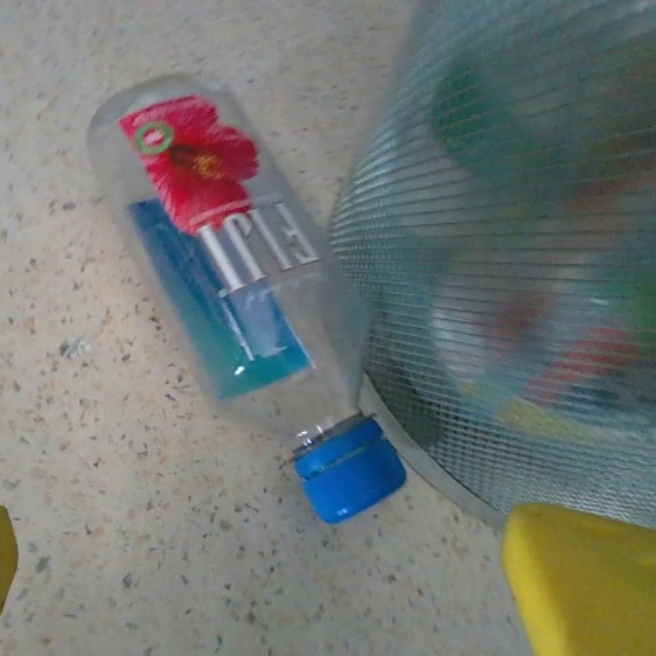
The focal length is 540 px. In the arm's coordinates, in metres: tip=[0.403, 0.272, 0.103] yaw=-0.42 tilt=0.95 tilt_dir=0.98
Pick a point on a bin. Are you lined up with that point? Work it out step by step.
Bin: pixel (522, 275)
Going straight down, the gripper lands at: (193, 564)
Offset right in the image ~ 0.059 m
Offset up in the image ~ 0.054 m
Image right, in the arm's axes = (cos(yaw), sin(yaw)) = (cos(-0.42), sin(-0.42)) = (0.913, -0.408)
Image up, in the arm's axes = (-sin(yaw), cos(yaw)) = (0.408, 0.913)
Move = offset right * image right + offset up * image up = 0.059 * (0.913, -0.408) + 0.054 * (0.408, 0.913) = (0.076, 0.025) m
Target = tip + move = (0.403, 0.272) + (0.076, 0.025) = (0.479, 0.297) m
Distance to move = sqrt(0.076**2 + 0.025**2) = 0.080 m
Lined up (within 0.02 m)? 0.080 >= 0.02, so no
